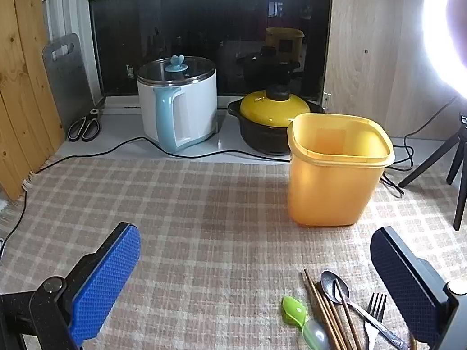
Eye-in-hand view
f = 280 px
Could a parallel gripper set to 30 cm close around the white kettle at 178,88? (yes/no)
Answer:
Yes
distance the green spoon at 293,309 and the white kettle at 178,88
Answer:
40.4 cm
Estimate the camera's range to the metal spoon at 328,277.
Answer:
32.3 cm
How far does the metal spoon at 328,277 sit from the orange plastic bin at 320,187?
Answer:
12.0 cm
